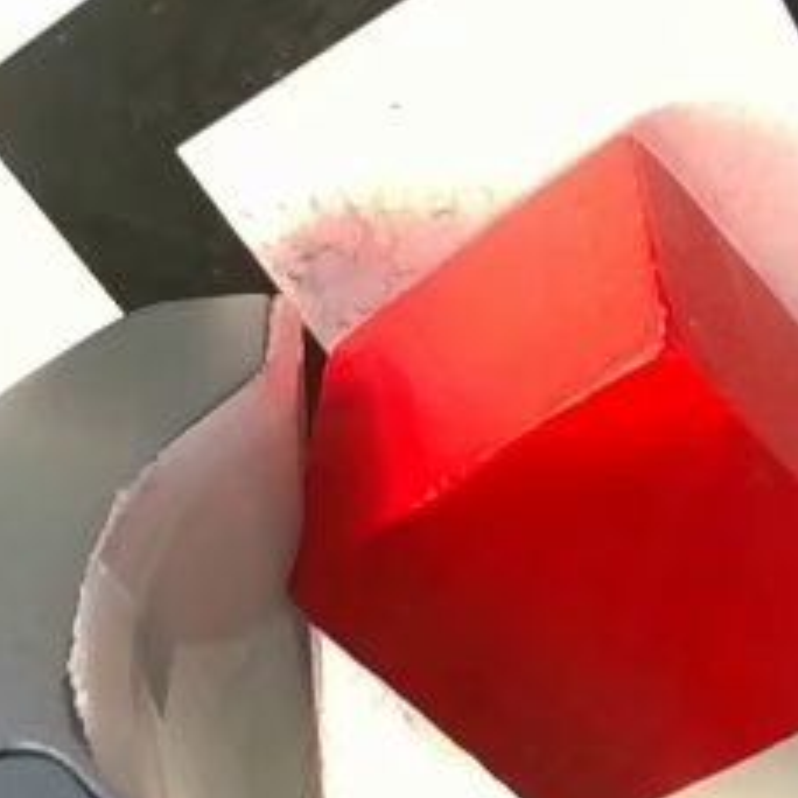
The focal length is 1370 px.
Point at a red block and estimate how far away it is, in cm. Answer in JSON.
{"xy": [603, 523], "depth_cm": 10.9}
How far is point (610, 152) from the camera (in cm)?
13.6
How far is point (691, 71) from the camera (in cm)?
13.7
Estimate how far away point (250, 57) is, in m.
0.144
